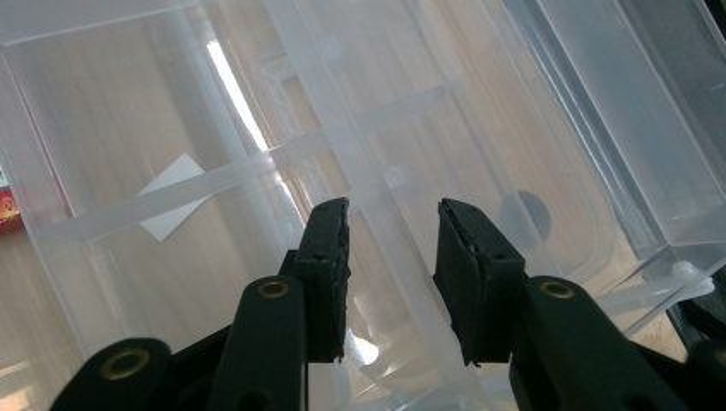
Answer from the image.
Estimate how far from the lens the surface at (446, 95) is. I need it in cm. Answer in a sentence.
In this image, the depth of the surface at (446, 95) is roughly 31.4cm.

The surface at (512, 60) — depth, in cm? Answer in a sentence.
Measured from the camera, the surface at (512, 60) is 33.9cm away.

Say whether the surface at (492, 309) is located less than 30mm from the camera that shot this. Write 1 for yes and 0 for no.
0

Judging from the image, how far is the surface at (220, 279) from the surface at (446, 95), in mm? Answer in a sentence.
The surface at (220, 279) and the surface at (446, 95) are 228mm apart.

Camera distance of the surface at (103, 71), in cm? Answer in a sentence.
From the viewpoint of this photo, the surface at (103, 71) is 25.2cm away.

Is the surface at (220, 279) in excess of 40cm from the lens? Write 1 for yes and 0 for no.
0

